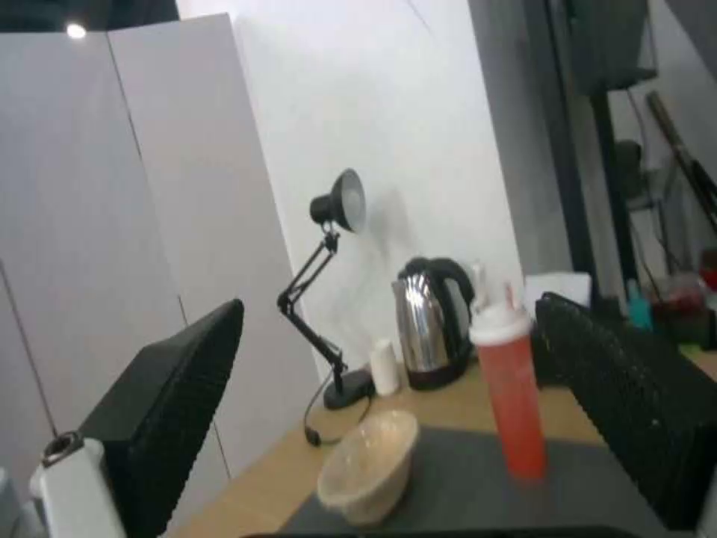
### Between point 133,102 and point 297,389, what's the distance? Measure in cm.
94.2 centimeters

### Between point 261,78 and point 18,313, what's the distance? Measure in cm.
90.5 centimeters

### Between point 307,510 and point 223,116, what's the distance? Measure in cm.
107.1 centimeters

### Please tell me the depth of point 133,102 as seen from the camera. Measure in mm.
1182 millimeters

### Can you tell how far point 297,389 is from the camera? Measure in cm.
141.1 centimeters

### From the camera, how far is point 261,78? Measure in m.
1.275 meters

